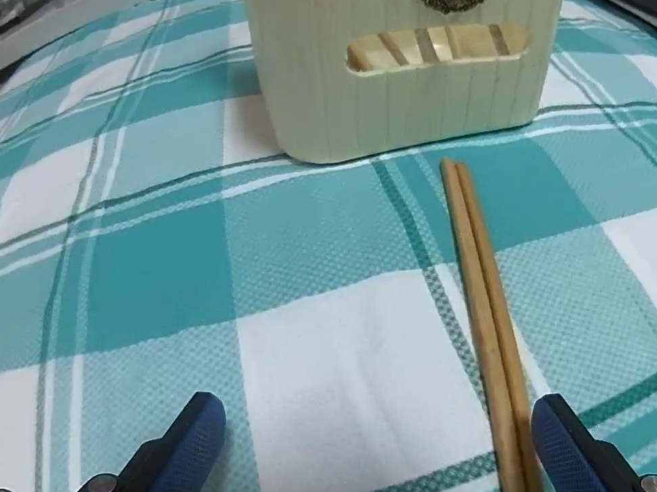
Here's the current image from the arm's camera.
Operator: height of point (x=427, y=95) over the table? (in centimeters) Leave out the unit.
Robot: 3.0
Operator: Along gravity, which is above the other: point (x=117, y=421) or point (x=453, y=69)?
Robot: point (x=453, y=69)
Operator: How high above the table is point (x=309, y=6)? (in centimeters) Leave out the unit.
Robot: 8.3
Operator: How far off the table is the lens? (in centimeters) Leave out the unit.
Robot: 13.2
